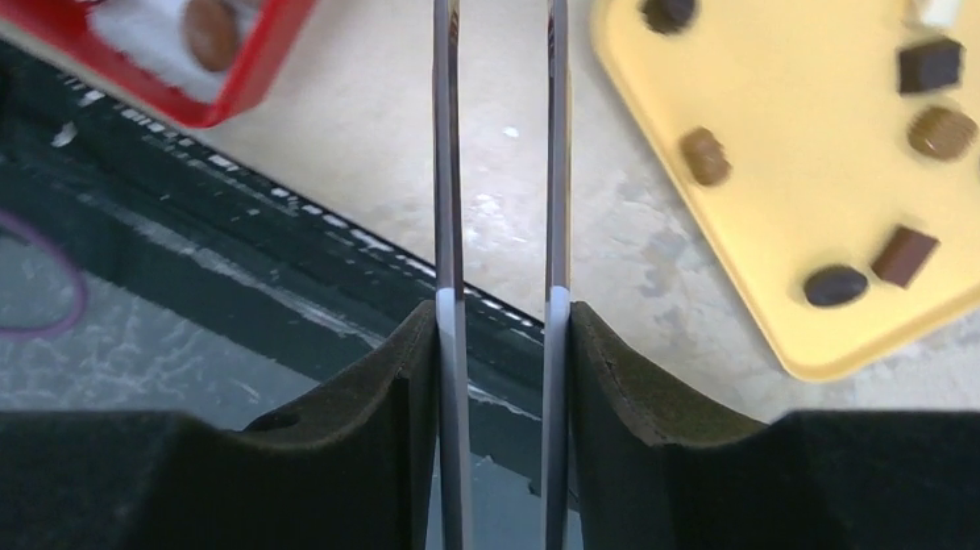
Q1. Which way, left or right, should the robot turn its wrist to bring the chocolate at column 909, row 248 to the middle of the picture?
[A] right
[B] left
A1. A

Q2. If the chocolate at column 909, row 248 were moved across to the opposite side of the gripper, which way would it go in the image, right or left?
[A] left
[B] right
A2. A

